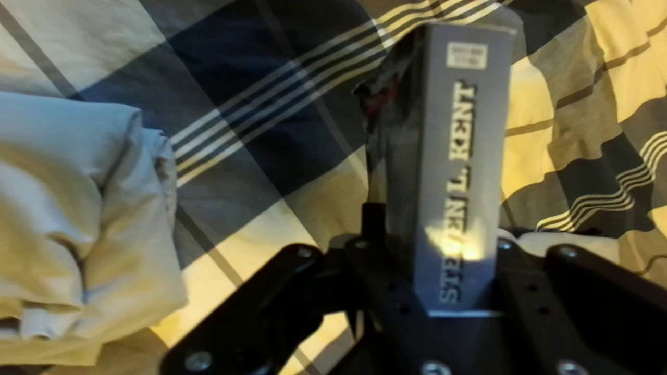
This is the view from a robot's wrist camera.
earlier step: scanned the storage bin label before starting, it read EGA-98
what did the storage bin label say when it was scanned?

EGA-98

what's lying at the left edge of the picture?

a folded pale cloth item

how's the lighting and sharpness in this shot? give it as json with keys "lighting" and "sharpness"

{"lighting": "dim and uneven, with a yellowish glow in places", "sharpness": "a bit soft and blurry"}

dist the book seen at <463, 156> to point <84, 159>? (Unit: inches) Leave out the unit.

9.1

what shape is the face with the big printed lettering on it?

it's a long, narrow rectangle.

